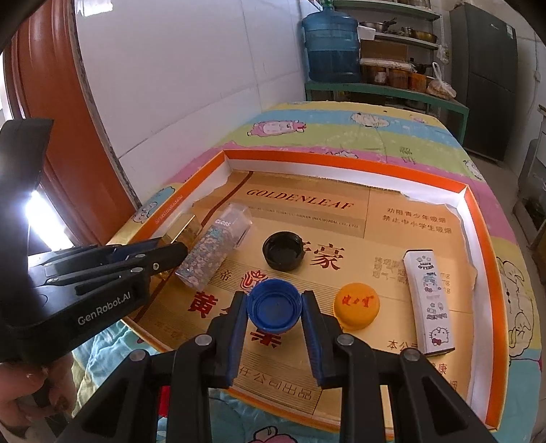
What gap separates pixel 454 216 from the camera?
0.570 feet

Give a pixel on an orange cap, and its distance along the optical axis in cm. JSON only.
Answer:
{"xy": [356, 306], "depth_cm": 12.1}

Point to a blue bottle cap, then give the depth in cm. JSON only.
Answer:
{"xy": [274, 306], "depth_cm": 11.7}

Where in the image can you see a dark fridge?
(484,81)

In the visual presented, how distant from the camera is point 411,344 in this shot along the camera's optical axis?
10.5 cm

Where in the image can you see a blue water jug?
[330, 49]

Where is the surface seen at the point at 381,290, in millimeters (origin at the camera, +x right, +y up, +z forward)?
(76, -47, 137)

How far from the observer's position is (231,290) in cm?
15.8

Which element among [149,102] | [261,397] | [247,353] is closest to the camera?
[261,397]

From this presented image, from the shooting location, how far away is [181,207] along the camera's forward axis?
0.745ft

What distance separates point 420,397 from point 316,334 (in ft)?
0.164

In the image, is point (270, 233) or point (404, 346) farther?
point (270, 233)

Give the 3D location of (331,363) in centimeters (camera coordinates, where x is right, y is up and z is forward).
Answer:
(2.1, -5.1, 6.6)

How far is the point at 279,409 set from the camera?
7.3 cm

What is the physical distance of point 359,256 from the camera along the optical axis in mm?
160

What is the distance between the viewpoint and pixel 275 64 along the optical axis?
2.018 ft

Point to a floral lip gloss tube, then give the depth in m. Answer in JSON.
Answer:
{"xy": [213, 253], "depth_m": 0.163}

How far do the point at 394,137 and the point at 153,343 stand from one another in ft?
1.436

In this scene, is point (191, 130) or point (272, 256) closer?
point (272, 256)

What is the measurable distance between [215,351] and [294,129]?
1.343 ft

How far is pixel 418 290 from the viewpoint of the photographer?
11.9 cm

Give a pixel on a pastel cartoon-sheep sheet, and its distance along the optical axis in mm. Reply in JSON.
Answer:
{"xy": [386, 132], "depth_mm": 364}

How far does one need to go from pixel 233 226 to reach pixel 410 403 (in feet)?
0.547
